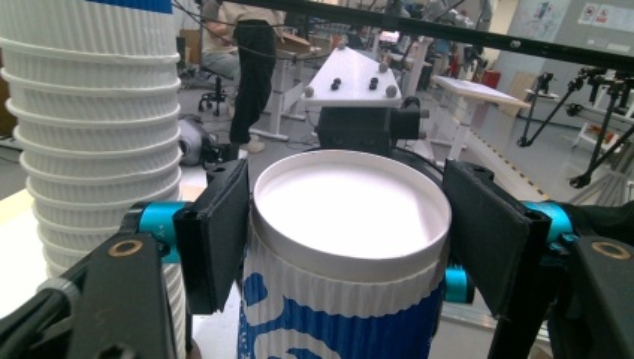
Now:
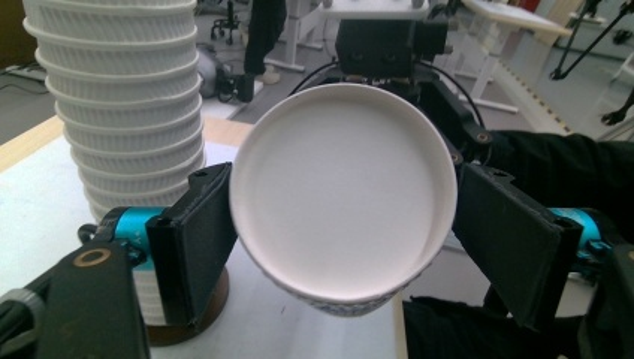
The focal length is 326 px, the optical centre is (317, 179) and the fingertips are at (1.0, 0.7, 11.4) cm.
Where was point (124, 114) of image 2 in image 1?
[99, 189]
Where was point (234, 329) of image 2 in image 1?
out of view
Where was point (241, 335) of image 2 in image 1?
out of view
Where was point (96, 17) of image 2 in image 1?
[80, 98]
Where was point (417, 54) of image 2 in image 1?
[394, 139]
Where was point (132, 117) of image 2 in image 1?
[106, 191]
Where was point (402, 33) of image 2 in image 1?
[379, 119]
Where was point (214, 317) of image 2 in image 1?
out of view
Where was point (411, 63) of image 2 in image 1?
[389, 148]
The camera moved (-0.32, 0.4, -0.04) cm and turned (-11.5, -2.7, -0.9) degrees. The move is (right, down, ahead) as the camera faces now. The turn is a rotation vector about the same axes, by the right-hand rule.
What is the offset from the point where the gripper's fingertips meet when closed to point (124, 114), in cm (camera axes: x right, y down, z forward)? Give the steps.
In image 1: (99, 189)
Lens distortion: small
With the camera's turn undone = (99, 189) rotated by (11.5, 2.7, 0.9) degrees = (118, 120)
Disparity in x = 118 - 124 = -6 px, too small to triangulate
Depth by eye ≈ 16.9 cm
Right of the camera = (x - centre x) * depth / focal length = (124 - 317) * 16.9 / 326 = -10.0 cm
Down from the camera = (y - centre y) * depth / focal length = (114 - 179) * 16.9 / 326 = -3.4 cm
From the fingertips = (right, down, depth) - fingertips = (-10.0, -3.4, 16.9) - (1.0, 0.7, 11.4) = (-11.0, -4.1, 5.5) cm
Would closing now pinch that exact spot? no
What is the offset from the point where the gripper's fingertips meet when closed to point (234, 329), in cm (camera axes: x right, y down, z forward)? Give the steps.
In image 1: out of view, so can't triangulate
Depth by eye ≈ 30.1 cm
Right of the camera ≈ -7.7 cm
Down from the camera ≈ 14.0 cm
From the fingertips = (right, down, depth) - fingertips = (-7.7, 14.0, 30.1) - (1.0, 0.7, 11.4) = (-8.7, 13.3, 18.7) cm
Would closing now pinch that exact spot? no
